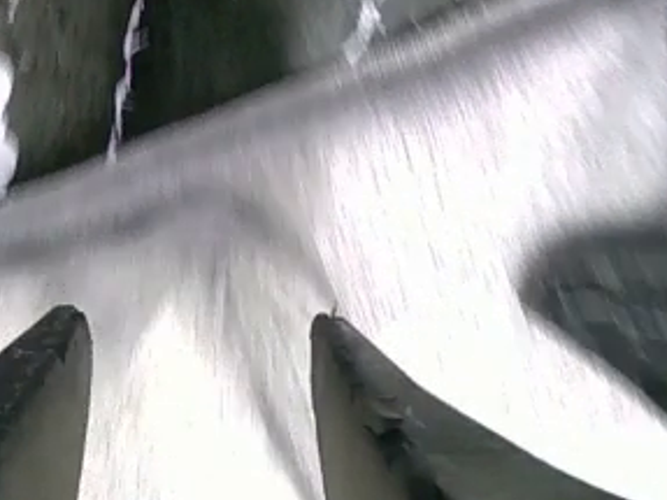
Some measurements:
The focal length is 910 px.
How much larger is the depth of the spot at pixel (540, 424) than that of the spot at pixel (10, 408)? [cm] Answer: By about 12.4 cm.
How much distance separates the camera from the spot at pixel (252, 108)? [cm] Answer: 17.6 cm or so.
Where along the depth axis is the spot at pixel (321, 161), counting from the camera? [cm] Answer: Its depth is about 17.6 cm.
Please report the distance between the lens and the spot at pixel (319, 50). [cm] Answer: Roughly 17.4 cm from the viewpoint.
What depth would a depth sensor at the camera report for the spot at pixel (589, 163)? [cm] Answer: Roughly 18.4 cm.
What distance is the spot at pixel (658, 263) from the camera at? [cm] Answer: Maybe 18.5 cm.
